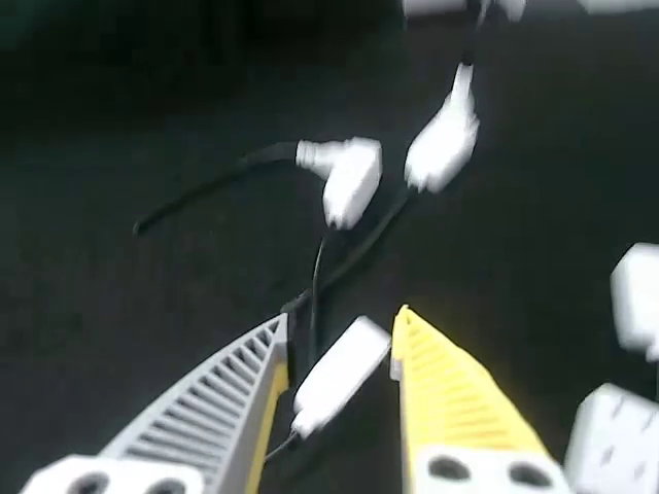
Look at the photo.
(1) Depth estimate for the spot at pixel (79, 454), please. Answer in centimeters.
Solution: It's 22.5 cm away.
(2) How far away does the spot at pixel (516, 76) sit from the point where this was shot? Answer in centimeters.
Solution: Close to 36.3 cm.
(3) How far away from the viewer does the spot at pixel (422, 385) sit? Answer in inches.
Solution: It's 3.8 in away.
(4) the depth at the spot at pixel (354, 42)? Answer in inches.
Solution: About 15.8 in.
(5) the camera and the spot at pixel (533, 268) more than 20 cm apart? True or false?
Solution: True
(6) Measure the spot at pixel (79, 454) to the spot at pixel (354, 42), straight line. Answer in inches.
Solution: Best guess: 14.0 in.
